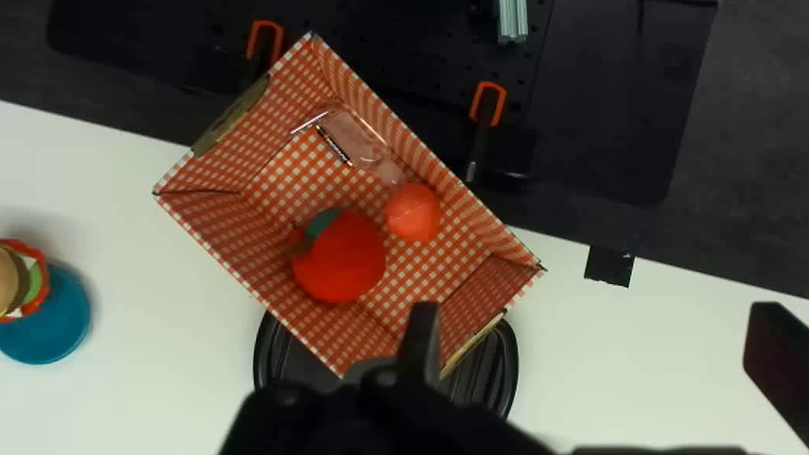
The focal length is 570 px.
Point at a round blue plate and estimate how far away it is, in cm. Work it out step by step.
Position in the image: (37, 338)
Edges: (9, 356), (82, 287)
Apparent size = √((82 - 9)² + (356 - 287)²) = 100 px
Actual size ≈ 9.7 cm
Depth = focal length × actual size / apparent size = 570 × 9.7 / 100 = 55.3 cm
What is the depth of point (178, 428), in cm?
57.6
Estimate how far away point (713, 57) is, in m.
1.38
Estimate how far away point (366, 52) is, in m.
0.53
